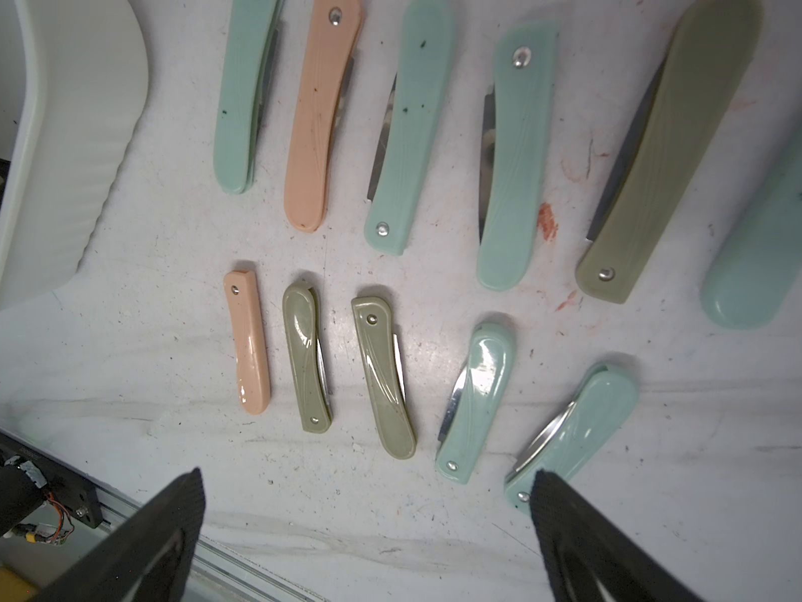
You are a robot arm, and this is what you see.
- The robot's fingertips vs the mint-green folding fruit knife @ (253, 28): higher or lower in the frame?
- In the frame, the robot's fingertips appear lower than the mint-green folding fruit knife @ (253, 28).
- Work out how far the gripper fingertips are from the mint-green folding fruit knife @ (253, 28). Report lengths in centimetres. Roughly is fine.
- 19 centimetres, roughly.
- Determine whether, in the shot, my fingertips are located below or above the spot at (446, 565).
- The fingertips appear above the spot at (446, 565) in the shot.
